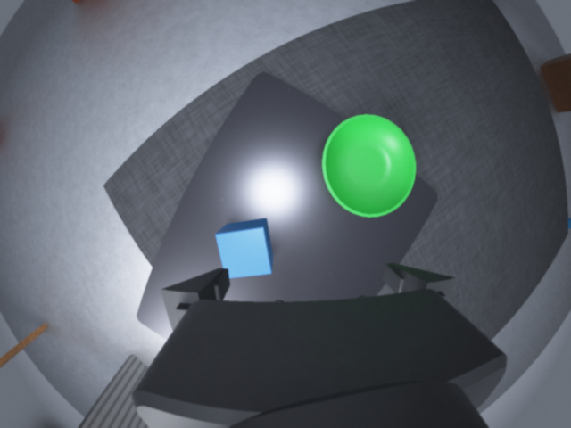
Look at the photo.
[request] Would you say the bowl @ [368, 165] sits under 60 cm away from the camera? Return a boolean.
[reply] true
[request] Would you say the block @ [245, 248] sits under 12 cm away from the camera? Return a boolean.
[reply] false
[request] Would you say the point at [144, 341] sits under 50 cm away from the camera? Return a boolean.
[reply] false
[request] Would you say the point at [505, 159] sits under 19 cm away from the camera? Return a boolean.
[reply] false
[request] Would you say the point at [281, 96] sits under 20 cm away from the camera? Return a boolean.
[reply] false
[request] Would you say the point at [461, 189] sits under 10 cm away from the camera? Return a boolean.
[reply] false
